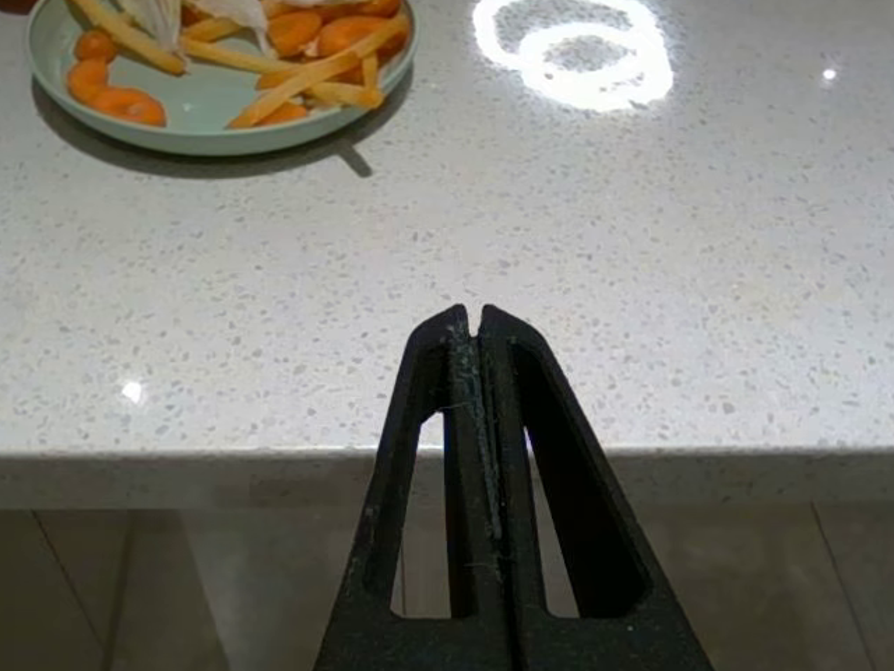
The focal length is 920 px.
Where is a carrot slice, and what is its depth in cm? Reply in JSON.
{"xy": [119, 102], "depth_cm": 42.5}
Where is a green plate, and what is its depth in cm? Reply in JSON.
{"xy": [206, 95], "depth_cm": 44.8}
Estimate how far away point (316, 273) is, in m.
0.384
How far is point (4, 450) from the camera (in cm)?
32.0
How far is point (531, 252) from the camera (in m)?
0.398
